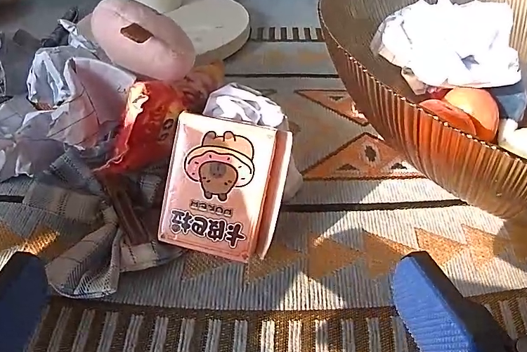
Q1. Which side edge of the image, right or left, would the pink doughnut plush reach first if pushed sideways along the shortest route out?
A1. left

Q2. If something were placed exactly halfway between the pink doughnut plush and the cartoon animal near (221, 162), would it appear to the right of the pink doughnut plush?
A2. yes

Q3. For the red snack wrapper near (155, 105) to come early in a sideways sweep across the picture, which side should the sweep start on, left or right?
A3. left

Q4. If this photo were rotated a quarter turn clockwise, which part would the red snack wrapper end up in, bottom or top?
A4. top

